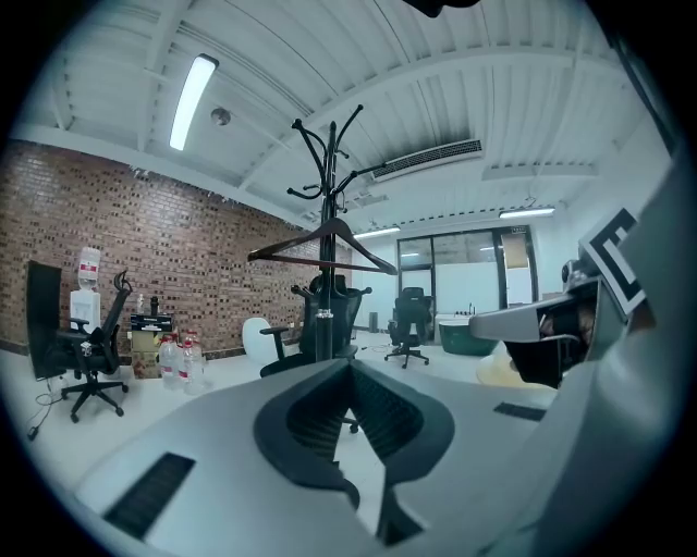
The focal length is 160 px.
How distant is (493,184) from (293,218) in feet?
20.03

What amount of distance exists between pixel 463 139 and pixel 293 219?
5042 mm

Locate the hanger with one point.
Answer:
(327,243)

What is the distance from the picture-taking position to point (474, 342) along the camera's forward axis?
11.970 ft

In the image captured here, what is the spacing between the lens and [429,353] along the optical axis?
4.30 metres

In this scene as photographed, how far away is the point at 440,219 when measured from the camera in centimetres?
579.2

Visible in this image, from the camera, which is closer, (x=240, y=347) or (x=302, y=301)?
(x=240, y=347)

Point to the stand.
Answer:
(325, 173)

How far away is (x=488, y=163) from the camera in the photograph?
2235mm

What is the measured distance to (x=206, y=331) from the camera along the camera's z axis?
293.7 centimetres

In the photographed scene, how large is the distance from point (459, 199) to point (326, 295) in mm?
5618

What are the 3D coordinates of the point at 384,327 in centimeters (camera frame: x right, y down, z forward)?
(156.9, 245.8, 702.9)

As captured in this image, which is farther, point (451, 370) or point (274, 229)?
point (274, 229)

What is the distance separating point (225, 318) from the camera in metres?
3.36

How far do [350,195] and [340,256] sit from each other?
11.277ft

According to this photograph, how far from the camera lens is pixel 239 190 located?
3.63 meters

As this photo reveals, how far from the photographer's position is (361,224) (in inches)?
263.21

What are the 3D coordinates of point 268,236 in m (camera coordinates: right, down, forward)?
(-2.322, -1.034, 4.428)

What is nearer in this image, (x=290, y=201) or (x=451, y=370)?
(x=451, y=370)
